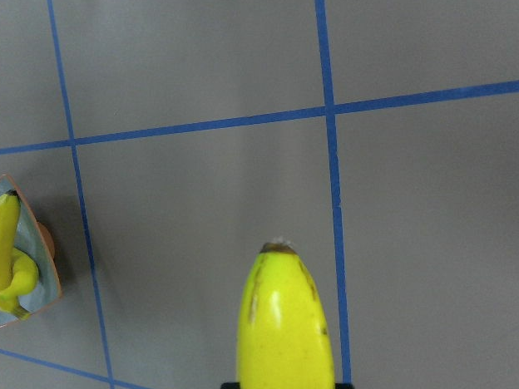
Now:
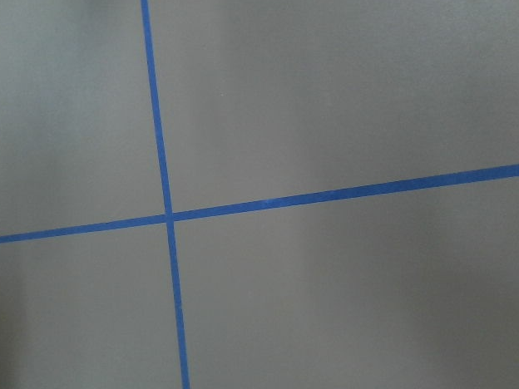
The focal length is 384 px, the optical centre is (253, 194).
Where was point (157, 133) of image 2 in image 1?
[319, 10]
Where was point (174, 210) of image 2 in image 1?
[336, 102]
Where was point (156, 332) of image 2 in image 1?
[308, 231]
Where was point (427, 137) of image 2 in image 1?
out of view
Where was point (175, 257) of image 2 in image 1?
[336, 153]
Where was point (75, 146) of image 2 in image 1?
[210, 30]
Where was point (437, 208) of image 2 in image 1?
out of view
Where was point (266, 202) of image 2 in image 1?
[461, 91]
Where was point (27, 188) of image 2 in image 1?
[151, 79]
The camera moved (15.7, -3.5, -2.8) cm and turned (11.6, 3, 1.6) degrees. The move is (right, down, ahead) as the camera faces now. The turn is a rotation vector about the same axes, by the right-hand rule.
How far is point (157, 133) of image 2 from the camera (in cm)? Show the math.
Match in image 1: (319, 10)
Lens distortion: small
With the camera's turn undone = (319, 10) rotated by (-11.6, -3, -1.6) degrees = (291, 98)
Disparity in x = 291 - 157 = 134 px
Pixels from centre = 291 - 253 = 38 px
Depth = (focal length * move right - pixels from centre * move ahead) / disparity = (384 * 15.7 - 38 * (-2.8)) / 134 = (6028.8 - (-106.4)) / 134 = 6135.2 / 134 = 45.8 cm
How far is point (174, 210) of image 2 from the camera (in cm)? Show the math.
Match in image 1: (336, 102)
Lens distortion: small
With the camera's turn undone = (336, 102) rotated by (-11.6, -3, -1.6) degrees = (312, 180)
Disparity in x = 312 - 174 = 138 px
Pixels from centre = 312 - 253 = 59 px
Depth = (focal length * move right - pixels from centre * move ahead) / disparity = (384 * 15.7 - 59 * (-2.8)) / 138 = (6028.8 - (-165.2)) / 138 = 6194 / 138 = 44.9 cm
